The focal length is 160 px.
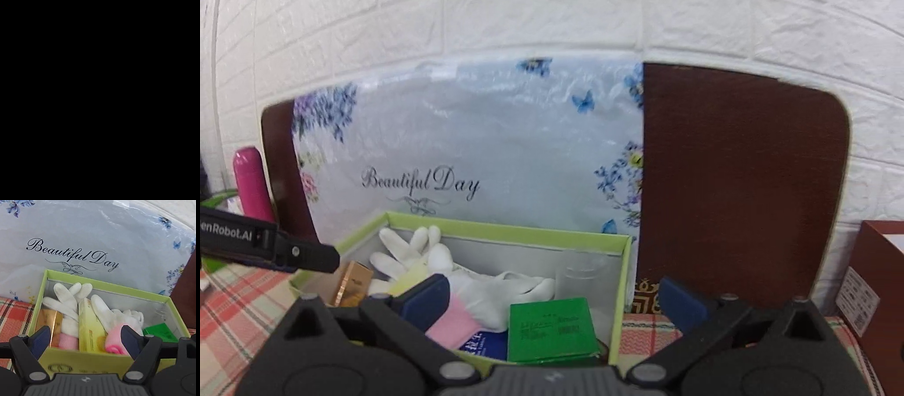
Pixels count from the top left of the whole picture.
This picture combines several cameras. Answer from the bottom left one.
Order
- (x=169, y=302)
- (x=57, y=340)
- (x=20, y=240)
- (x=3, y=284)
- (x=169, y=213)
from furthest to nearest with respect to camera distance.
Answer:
(x=169, y=302) → (x=3, y=284) → (x=169, y=213) → (x=20, y=240) → (x=57, y=340)

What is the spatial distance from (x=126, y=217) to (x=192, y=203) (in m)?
0.165

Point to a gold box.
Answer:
[48, 322]

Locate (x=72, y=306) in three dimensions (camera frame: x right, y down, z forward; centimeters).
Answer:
(-4.4, 1.6, 28.4)

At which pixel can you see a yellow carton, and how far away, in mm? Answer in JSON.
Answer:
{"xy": [88, 329], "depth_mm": 251}

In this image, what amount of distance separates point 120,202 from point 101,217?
0.044m

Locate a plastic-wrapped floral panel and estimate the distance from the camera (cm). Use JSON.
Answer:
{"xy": [77, 227], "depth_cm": 25.5}

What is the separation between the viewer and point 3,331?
25.3 cm

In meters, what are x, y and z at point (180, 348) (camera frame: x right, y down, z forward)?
(0.049, 0.030, 0.085)

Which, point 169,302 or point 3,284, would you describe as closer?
point 3,284

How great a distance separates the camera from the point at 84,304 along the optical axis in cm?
28.7

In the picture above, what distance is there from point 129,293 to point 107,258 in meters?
0.087

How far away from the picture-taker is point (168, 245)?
11.44 inches

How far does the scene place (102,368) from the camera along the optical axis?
21.6 centimetres

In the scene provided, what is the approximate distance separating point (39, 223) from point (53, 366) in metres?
0.225

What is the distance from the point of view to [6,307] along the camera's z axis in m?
0.297

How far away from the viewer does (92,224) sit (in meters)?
0.254

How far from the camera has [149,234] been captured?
275mm

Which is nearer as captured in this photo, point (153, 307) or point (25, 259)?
point (25, 259)

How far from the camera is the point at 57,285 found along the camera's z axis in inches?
10.58
